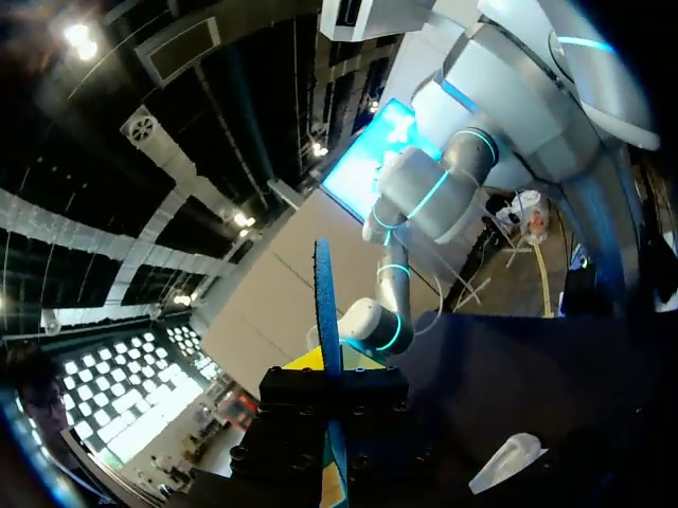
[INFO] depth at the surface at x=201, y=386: 18.8 ft
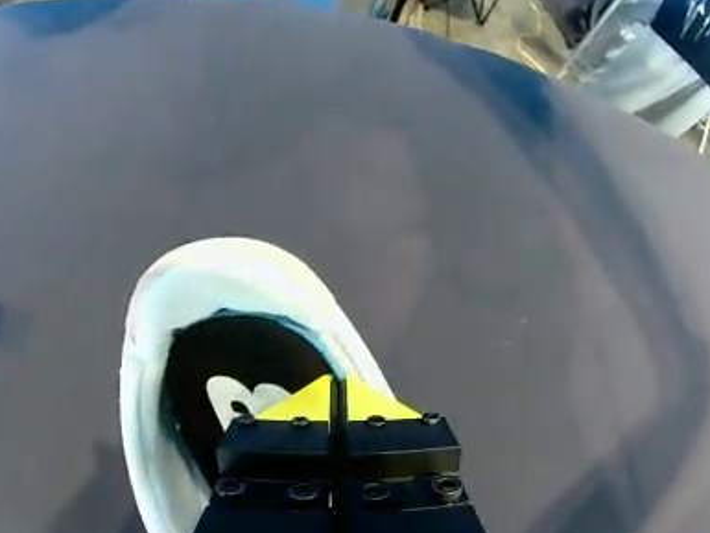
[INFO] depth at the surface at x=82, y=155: 0.7 ft
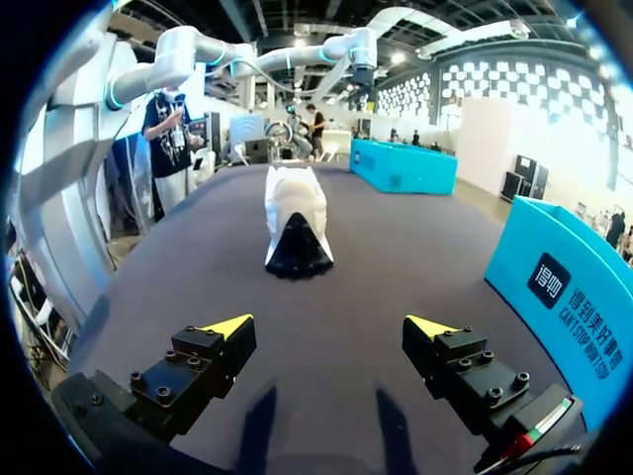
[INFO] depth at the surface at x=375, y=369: 0.5 ft
